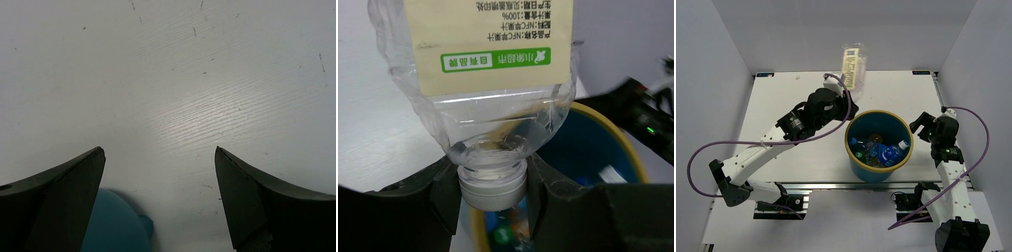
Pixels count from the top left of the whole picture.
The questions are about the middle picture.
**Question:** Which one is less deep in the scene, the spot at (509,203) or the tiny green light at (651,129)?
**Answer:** I'd say the spot at (509,203).

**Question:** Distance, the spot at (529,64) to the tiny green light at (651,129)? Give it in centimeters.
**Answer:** approx 33.7 cm

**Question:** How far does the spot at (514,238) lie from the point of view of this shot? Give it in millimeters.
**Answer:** 298 mm or so.

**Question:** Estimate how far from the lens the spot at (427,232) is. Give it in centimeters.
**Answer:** The depth is 7.5 cm.

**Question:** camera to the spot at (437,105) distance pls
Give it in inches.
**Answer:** Close to 3.1 in.

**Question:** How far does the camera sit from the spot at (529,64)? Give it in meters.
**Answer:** The spot at (529,64) sits about 0.073 m away.

